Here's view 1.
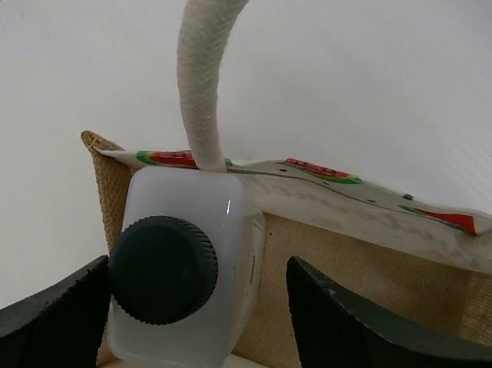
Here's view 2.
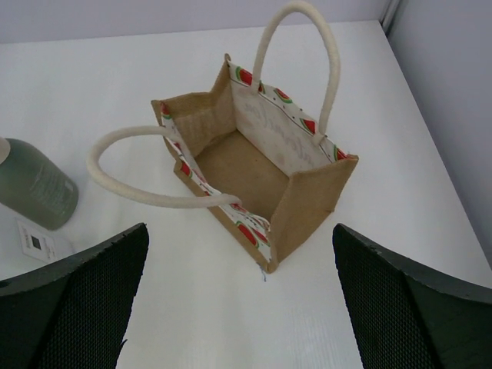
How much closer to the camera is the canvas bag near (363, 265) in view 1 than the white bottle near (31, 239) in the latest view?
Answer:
5.7 cm
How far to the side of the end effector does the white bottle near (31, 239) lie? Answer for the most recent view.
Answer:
23.4 cm left
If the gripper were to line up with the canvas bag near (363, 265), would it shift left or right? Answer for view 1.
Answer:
Right
